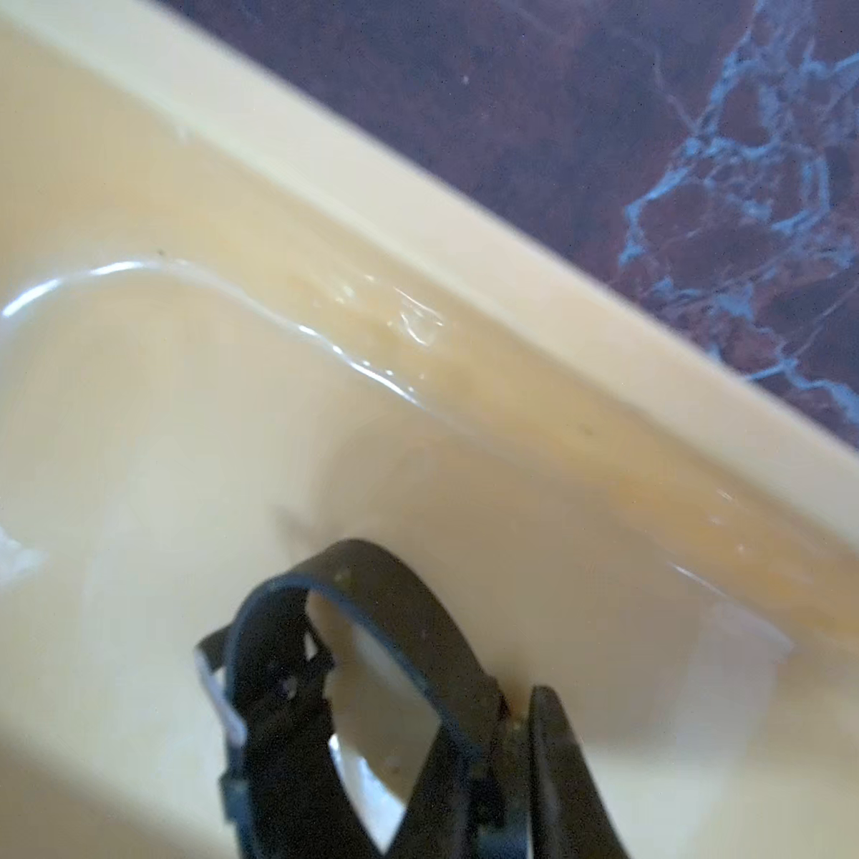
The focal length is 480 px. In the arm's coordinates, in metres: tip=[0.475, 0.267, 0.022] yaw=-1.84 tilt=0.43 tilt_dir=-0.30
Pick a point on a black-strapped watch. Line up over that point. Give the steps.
Black-strapped watch: pixel (504, 797)
Where the gripper would land: (502, 709)
Offset right in the picture: about -0.001 m
Offset up in the picture: about -0.001 m
Picture right, in the arm's axes = (cos(yaw), sin(yaw)) = (cos(-1.84), sin(-1.84)) = (-0.266, -0.964)
Picture up, in the arm's axes = (-sin(yaw), cos(yaw)) = (0.964, -0.266)
Move = offset right * picture right + offset up * picture up = -0.001 * (-0.266, -0.964) + (-0.001) * (0.964, -0.266) = (-0.001, 0.001) m
Goal = tip + move = (0.475, 0.267) + (-0.001, 0.001) = (0.474, 0.268) m
Distance to move = sqrt((-0.001)^2 + 0.001^2) = 0.001 m
Already lined up (within 0.02 m)? 0.001 < 0.02, so yes
